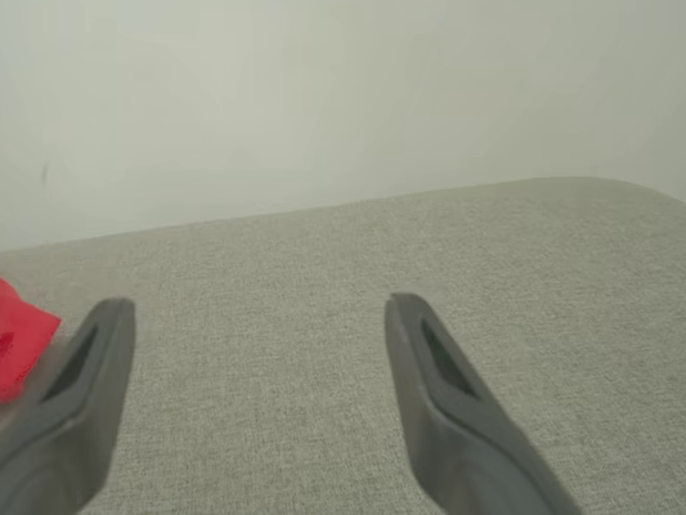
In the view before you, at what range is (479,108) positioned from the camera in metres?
0.60

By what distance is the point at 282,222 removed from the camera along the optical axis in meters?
0.43

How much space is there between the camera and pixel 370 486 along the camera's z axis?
22.1 centimetres

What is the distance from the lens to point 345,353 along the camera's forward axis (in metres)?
0.29

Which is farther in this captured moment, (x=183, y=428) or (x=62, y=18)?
(x=62, y=18)

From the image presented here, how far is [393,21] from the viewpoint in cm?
55.7

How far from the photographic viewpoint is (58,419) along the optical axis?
0.08m

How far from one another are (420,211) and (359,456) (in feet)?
0.76

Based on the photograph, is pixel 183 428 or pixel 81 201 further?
pixel 81 201

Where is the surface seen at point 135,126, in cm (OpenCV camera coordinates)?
(-18.4, -11.6, 55.2)

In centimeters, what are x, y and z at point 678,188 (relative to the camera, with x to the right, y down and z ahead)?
(34.0, -6.9, 67.7)

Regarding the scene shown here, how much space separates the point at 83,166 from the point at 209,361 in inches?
13.74

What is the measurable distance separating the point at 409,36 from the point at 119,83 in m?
0.25

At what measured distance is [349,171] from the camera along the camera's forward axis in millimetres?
606

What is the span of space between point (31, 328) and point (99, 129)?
32.4 centimetres

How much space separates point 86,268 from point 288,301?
0.457ft

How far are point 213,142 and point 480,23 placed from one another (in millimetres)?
256

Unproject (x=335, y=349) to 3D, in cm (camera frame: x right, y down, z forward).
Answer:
(-0.4, 4.3, 29.0)

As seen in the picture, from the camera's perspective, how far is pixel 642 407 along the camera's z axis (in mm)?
257

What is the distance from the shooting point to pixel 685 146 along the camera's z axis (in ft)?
2.16

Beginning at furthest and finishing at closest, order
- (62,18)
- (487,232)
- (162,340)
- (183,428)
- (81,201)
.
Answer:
1. (81,201)
2. (62,18)
3. (487,232)
4. (162,340)
5. (183,428)

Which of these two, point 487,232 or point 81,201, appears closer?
point 487,232

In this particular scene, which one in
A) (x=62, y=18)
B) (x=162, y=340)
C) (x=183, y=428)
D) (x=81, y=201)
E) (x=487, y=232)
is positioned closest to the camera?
(x=183, y=428)
